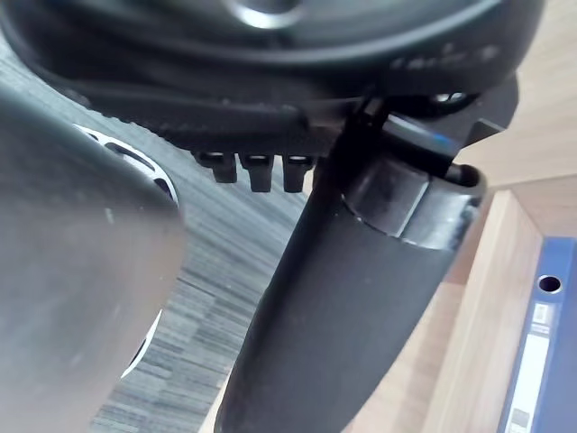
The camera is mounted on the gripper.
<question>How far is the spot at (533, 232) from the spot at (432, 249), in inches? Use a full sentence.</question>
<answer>The vector from the spot at (533, 232) to the spot at (432, 249) has a length of 17.8 inches.</answer>
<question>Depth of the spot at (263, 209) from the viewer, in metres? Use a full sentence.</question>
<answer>In this image, the depth of the spot at (263, 209) is roughly 0.680 metres.</answer>
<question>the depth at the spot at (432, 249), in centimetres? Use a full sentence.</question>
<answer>Seen from the camera, the spot at (432, 249) lies at a depth of 5.1 centimetres.</answer>
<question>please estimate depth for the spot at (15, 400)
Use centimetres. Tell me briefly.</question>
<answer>The depth of the spot at (15, 400) is 9.8 centimetres.</answer>
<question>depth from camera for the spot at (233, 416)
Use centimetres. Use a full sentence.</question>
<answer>In camera coordinates, the spot at (233, 416) has a depth of 7.3 centimetres.</answer>
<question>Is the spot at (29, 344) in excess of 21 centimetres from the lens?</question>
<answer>no</answer>
